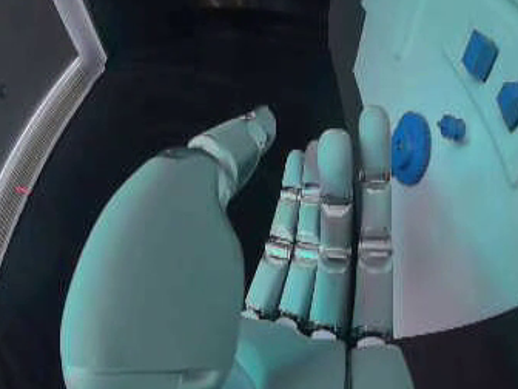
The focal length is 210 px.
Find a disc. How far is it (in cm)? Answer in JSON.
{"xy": [410, 145], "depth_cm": 15.5}
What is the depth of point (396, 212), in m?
0.192
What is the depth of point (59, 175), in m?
1.010
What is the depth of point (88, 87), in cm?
129.8
